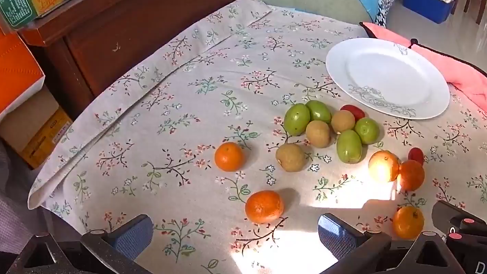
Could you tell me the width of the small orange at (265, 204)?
3.3 cm
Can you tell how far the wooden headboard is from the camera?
29.5 cm
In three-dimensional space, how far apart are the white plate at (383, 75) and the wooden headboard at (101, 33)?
41.8 cm
